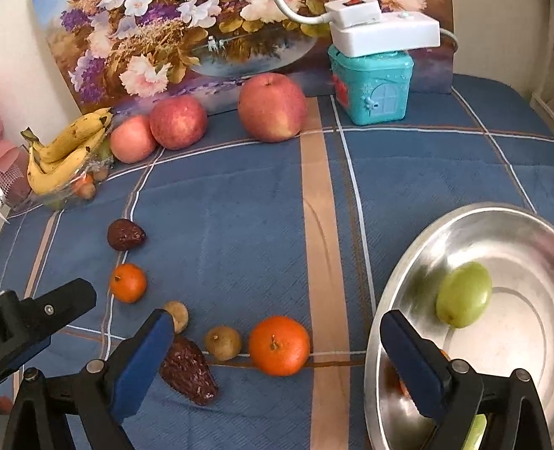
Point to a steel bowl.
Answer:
(546, 228)

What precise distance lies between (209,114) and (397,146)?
0.254 meters

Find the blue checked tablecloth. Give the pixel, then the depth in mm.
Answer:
(234, 211), 229 mm

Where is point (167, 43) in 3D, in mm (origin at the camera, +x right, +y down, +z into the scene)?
(-142, -240, 255)

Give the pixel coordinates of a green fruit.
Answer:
(464, 294)

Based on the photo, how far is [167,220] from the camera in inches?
9.58

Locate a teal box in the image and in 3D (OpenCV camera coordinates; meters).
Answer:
(371, 87), at (0.095, -0.140, 0.221)

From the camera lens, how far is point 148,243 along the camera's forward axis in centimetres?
23.5

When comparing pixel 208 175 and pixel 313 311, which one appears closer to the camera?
pixel 313 311

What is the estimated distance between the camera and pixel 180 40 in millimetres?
254

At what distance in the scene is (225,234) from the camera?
0.714 feet

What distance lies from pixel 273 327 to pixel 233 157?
0.623ft

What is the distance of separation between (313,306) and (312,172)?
0.121m

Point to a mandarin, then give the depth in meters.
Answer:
(127, 283), 0.191 meters

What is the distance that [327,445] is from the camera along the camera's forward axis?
0.388 feet

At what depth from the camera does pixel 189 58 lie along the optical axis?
27.5cm

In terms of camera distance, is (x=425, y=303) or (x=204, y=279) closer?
(x=425, y=303)

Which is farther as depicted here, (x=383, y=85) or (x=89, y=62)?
(x=89, y=62)

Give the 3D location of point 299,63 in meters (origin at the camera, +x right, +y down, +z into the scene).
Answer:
(0.029, -0.205, 0.282)

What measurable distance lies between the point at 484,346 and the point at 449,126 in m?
0.240

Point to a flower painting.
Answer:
(209, 13)

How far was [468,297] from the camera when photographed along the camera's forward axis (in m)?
0.123

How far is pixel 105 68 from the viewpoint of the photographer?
269 mm
